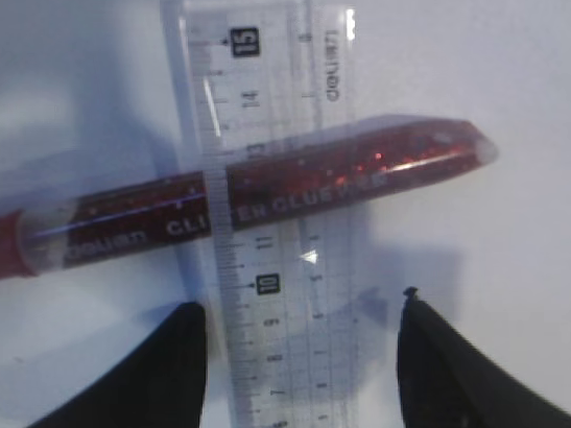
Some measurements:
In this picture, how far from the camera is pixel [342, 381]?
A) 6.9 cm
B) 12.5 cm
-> B
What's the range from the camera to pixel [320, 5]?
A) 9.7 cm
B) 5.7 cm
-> A
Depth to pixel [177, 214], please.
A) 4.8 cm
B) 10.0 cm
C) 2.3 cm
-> B
